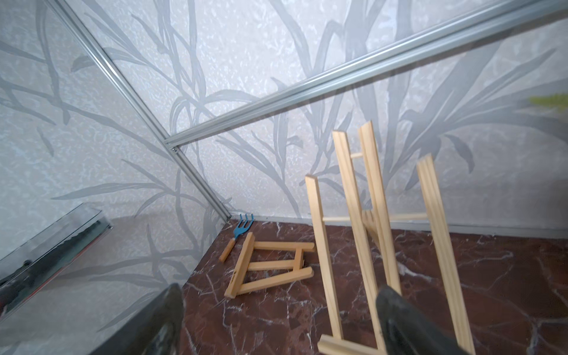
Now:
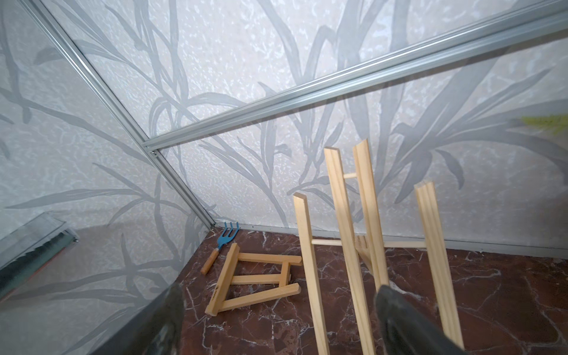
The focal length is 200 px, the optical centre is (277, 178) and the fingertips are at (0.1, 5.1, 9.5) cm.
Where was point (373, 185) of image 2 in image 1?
[378, 164]
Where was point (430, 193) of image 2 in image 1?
[427, 166]
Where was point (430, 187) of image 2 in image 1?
[429, 161]
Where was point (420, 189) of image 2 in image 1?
[420, 163]
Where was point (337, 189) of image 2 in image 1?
[345, 169]
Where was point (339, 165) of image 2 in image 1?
[346, 146]
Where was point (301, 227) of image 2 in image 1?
[313, 207]
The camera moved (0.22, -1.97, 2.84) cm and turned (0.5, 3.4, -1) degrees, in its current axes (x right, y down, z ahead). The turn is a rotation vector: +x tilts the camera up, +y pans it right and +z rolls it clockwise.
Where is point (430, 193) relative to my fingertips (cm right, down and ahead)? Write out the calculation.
Same point in image 1: (427, 166)
Lens distortion: small
Without the rotation = (427, 166) rotated by (-0.5, -3.4, 1) degrees = (409, 171)
Parallax in y = 171 − 193 = -22 px
Pixels from centre = 171 − 178 = -7 px
Depth = (focal length × move down − pixels from centre × move ahead) / parallax = (200 × (-1.97) − (-7) × 2.84) / (-22) = (-394 − (-19.88)) / (-22) = -374.12 / (-22) = 17.0 cm
Right of the camera = (x − centre x) × depth / focal length = (430 − 277) × 17.0 / 200 = 13.0 cm
Down from the camera = (y − centre y) × depth / focal length = (193 − 178) × 17.0 / 200 = 1.3 cm
From the fingertips = (right, down, depth) − fingertips = (13.0, 1.3, 17.0) − (0.1, 5.1, 9.5) = (12.9, -3.8, 7.5) cm
Between the fingers? no
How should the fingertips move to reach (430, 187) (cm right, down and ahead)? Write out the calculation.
Same point in image 1: (429, 161)
Lens distortion: small
Without the rotation = (429, 161) rotated by (-0.5, -3.4, 1) degrees = (411, 166)
Parallax in y = 166 − 187 = -21 px
Pixels from centre = 166 − 178 = -12 px
Depth = (focal length × move down − pixels from centre × move ahead) / parallax = (200 × (-1.97) − (-12) × 2.84) / (-21) = (-394 − (-34.08)) / (-21) = -359.92 / (-21) = 17.1 cm
Right of the camera = (x − centre x) × depth / focal length = (430 − 277) × 17.1 / 200 = 13.1 cm
Down from the camera = (y − centre y) × depth / focal length = (187 − 178) × 17.1 / 200 = 0.8 cm
From the fingertips = (right, down, depth) − fingertips = (13.1, 0.8, 17.1) − (0.1, 5.1, 9.5) = (13.0, -4.3, 7.6) cm
Between the fingers? no
